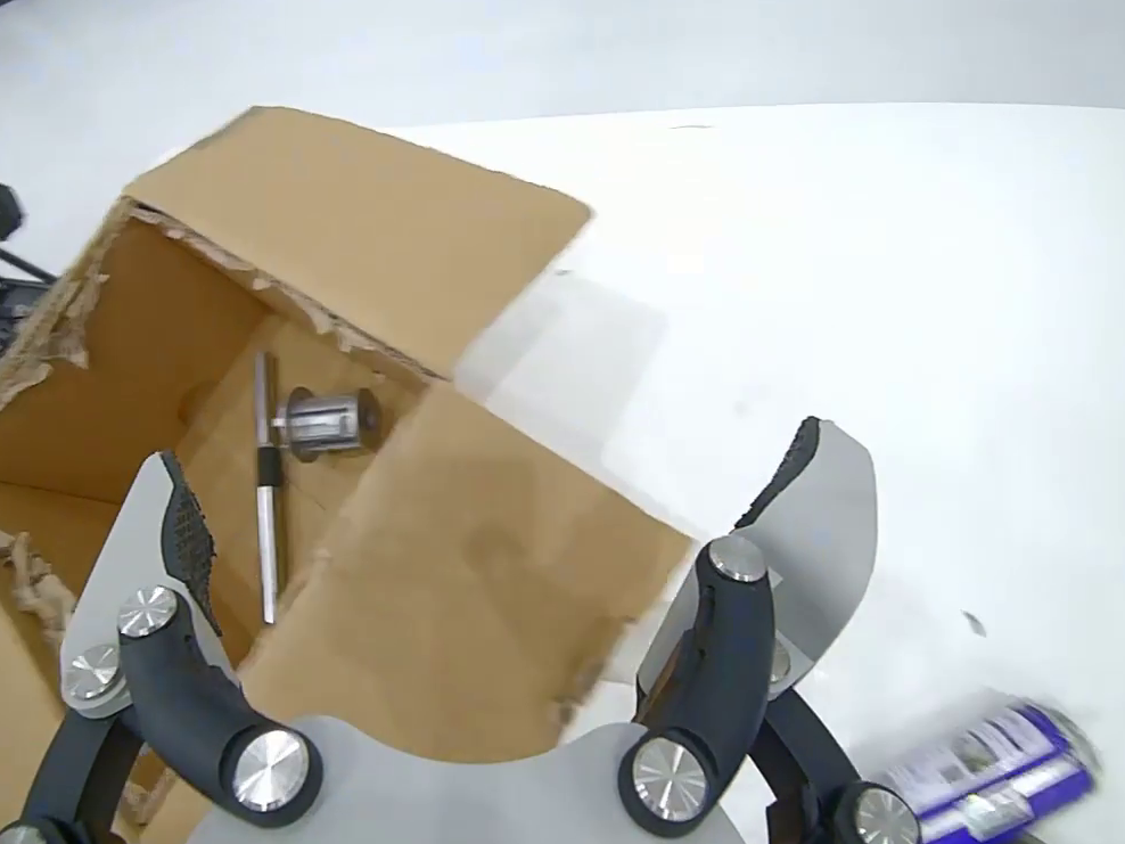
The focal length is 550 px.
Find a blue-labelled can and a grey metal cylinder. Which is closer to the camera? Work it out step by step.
Blue-labelled can: at (974, 788), depth ≈ 21.2 cm
Grey metal cylinder: at (311, 425), depth ≈ 39.7 cm
Comparison: 21.2 < 39.7
Closer: blue-labelled can
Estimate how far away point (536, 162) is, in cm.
45.5
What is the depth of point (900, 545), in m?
0.284
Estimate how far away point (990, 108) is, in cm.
32.9
